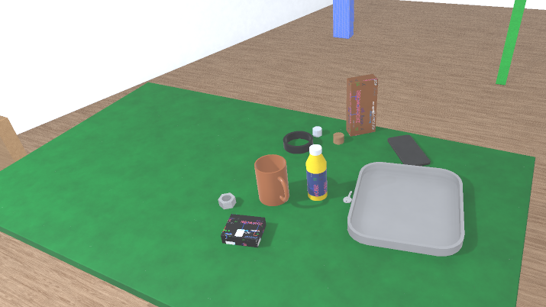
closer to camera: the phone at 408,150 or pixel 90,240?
pixel 90,240
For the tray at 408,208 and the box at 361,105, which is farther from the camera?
the box
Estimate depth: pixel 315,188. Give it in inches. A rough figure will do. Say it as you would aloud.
forty-two inches
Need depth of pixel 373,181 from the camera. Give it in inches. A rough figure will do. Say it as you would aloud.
forty-five inches
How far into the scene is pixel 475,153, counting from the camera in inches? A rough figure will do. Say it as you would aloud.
forty-seven inches
